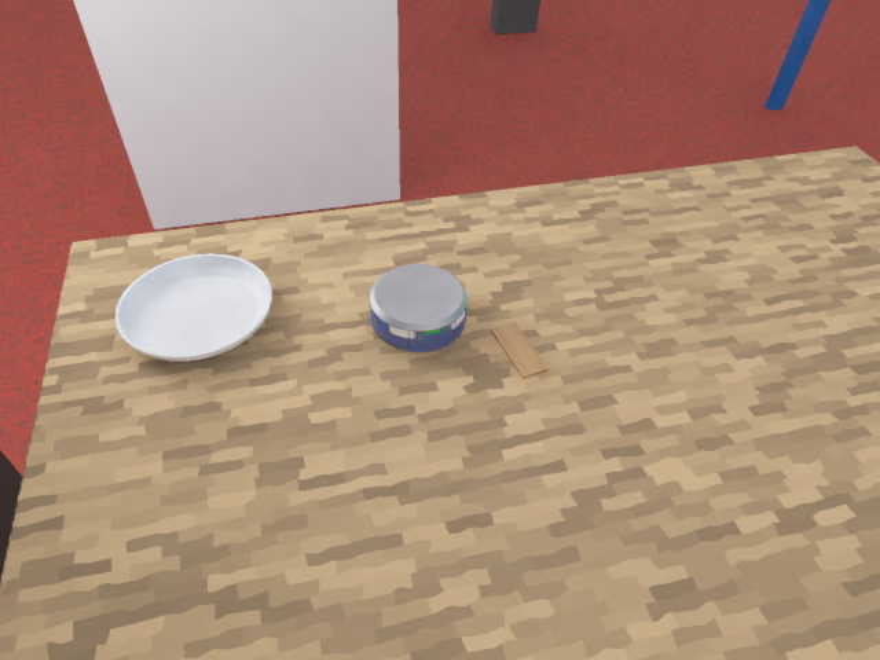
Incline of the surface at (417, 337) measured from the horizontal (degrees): 89 degrees
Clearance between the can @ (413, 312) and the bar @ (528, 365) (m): 0.02 meters
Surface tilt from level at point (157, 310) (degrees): 0 degrees
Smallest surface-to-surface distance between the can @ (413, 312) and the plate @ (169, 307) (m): 0.09 meters
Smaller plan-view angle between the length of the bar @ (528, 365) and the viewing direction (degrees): 25 degrees
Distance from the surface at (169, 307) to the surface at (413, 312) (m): 0.22 meters
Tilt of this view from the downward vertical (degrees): 44 degrees
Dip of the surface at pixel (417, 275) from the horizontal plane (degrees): 0 degrees
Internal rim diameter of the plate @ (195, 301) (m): 0.13 meters
